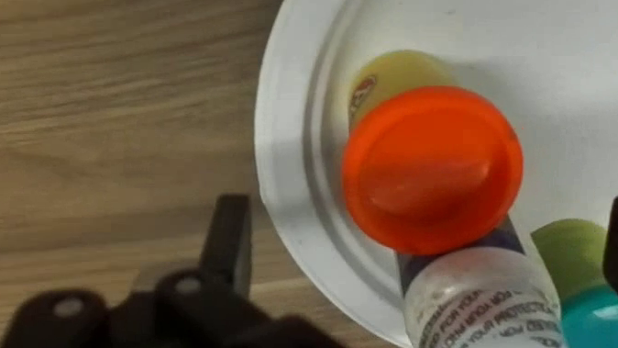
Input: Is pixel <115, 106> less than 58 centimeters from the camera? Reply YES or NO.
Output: YES.
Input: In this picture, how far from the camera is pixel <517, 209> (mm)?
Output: 258 millimeters.
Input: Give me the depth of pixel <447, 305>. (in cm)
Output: 18.9 centimeters.
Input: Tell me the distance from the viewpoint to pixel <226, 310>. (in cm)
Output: 11.0 centimeters.
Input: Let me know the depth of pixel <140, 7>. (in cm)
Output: 22.2 centimeters.
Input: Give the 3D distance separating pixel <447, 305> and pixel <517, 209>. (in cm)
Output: 8.4 centimeters.
